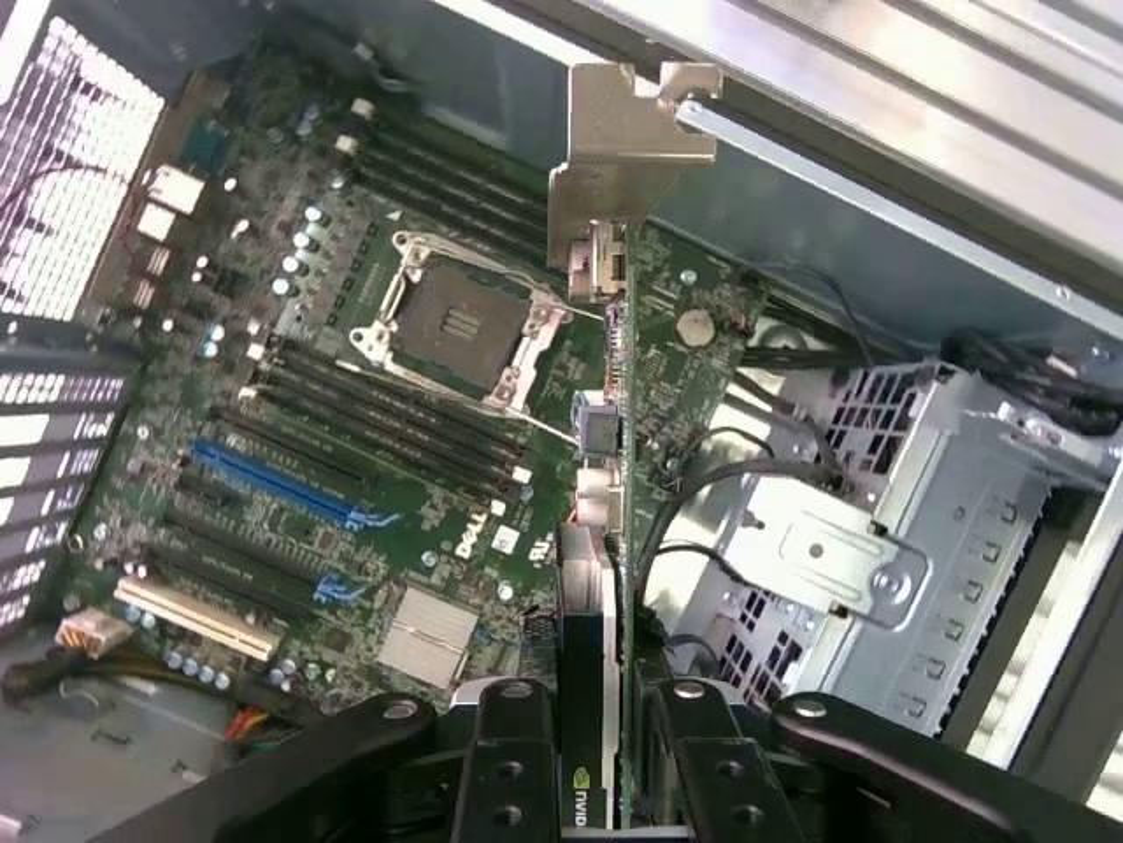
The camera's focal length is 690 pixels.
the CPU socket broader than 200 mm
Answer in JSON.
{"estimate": false}
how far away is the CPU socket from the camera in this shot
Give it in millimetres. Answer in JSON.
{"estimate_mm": 364}
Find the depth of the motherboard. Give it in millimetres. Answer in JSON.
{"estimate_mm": 366}
